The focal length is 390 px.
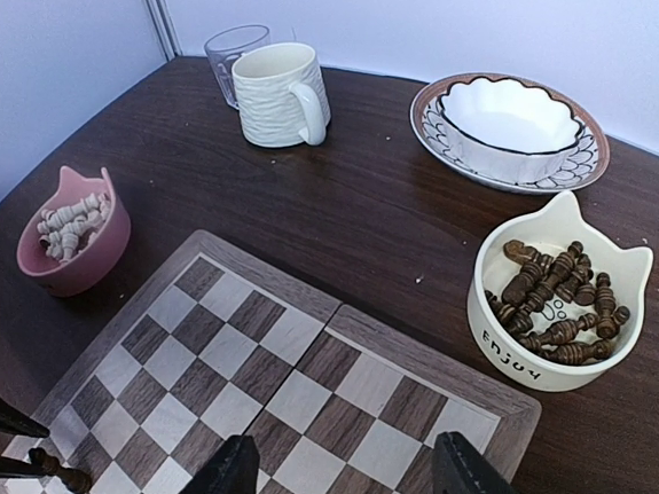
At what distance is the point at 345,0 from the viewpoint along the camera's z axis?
1.507 feet

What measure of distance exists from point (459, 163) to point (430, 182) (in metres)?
0.036

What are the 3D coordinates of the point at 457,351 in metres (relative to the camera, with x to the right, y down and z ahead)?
(0.086, 0.070, 0.246)

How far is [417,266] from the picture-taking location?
0.961 feet

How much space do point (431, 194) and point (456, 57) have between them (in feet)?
0.765

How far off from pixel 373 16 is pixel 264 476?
1.715 feet

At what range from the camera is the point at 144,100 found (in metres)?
0.550

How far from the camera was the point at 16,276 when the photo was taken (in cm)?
34.2

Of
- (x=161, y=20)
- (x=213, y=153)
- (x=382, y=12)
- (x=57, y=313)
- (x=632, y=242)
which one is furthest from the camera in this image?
(x=161, y=20)

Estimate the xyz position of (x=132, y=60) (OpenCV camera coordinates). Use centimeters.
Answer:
(-38.3, -36.0, 62.7)

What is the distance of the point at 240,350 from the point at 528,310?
191 mm

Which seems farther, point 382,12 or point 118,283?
point 382,12

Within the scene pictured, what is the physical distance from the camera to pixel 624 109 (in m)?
0.361

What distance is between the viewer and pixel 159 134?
47.0cm

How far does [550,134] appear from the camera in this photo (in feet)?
1.127

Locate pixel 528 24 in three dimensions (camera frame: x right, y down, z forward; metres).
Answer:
(0.231, -0.260, 0.361)

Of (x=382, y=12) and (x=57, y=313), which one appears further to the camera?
(x=382, y=12)

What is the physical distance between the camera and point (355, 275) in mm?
295

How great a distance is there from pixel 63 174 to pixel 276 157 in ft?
0.779

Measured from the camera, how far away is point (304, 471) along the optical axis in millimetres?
187

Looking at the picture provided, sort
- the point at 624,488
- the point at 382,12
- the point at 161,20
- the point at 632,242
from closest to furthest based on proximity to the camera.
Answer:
the point at 624,488, the point at 632,242, the point at 382,12, the point at 161,20

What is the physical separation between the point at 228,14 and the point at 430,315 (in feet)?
1.936

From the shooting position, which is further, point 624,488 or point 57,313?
point 57,313
